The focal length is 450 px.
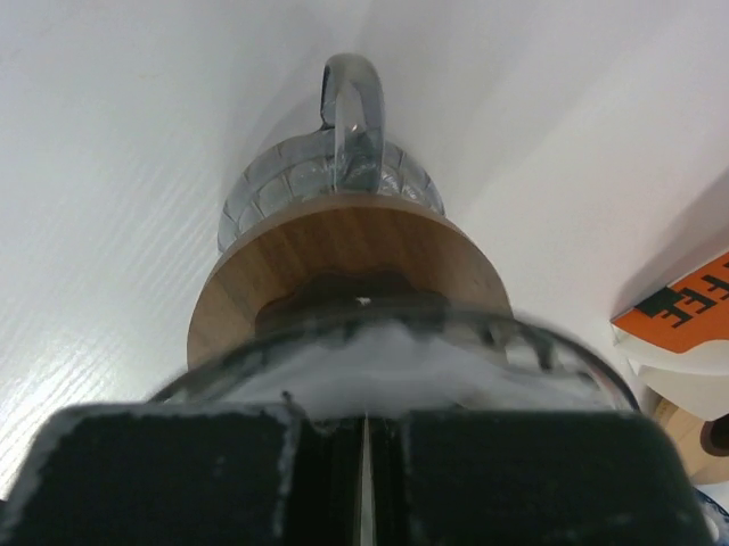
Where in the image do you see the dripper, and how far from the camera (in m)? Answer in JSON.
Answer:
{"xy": [343, 243], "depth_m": 0.135}

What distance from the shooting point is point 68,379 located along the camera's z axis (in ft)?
0.790

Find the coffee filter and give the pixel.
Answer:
[387,358]

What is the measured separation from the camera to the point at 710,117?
242 mm

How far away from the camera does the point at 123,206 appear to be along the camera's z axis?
21.0cm

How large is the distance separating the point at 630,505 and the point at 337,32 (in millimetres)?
209

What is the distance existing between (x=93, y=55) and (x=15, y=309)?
0.131m

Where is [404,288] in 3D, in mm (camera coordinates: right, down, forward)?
(11, 4, 138)

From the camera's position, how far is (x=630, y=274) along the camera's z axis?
0.275 m

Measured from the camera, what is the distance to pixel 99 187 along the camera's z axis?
0.205m

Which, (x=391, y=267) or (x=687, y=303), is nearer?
(x=391, y=267)

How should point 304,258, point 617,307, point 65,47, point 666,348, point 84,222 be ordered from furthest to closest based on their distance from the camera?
1. point 617,307
2. point 666,348
3. point 84,222
4. point 65,47
5. point 304,258

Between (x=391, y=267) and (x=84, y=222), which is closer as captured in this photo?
(x=391, y=267)

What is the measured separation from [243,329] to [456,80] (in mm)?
156

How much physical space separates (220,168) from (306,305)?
11.0cm

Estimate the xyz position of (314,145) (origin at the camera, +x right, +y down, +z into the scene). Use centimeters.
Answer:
(-2.5, -5.9, 19.9)

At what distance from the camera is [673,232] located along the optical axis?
268 mm

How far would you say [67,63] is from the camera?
18.4cm

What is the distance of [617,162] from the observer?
0.797ft
